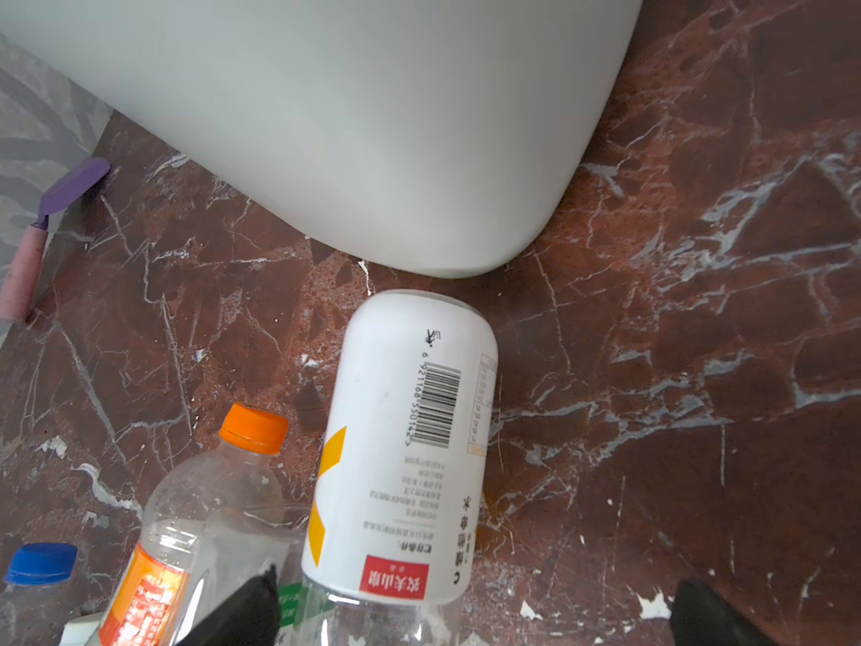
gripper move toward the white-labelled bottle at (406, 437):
left: 2.0 cm, up: 0.1 cm, forward: 5.6 cm
